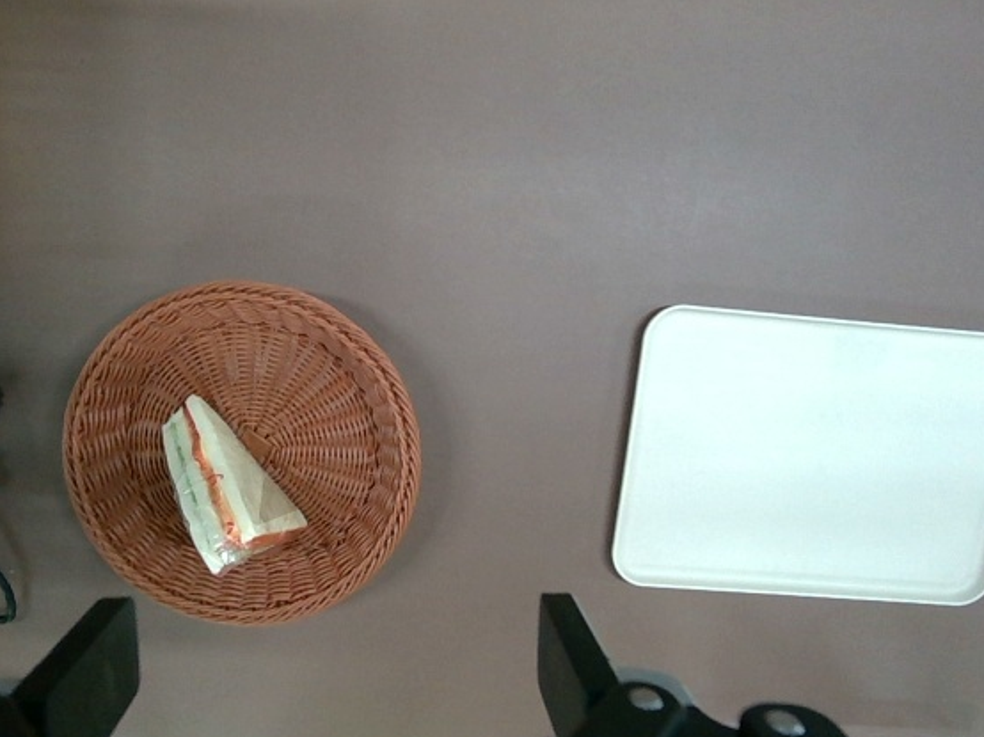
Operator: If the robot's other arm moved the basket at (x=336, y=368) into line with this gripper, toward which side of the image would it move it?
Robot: Right
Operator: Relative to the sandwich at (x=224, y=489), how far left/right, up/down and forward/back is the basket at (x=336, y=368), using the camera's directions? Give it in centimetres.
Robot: 7.6 cm to the right / 9.3 cm up / 6.9 cm forward
